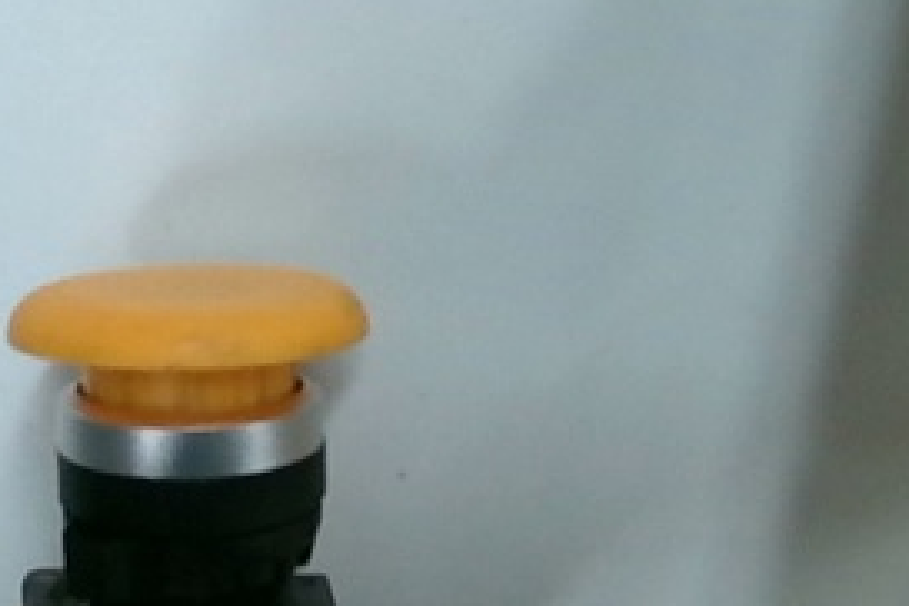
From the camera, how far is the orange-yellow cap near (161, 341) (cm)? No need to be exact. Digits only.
14
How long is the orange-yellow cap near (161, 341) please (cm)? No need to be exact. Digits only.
4
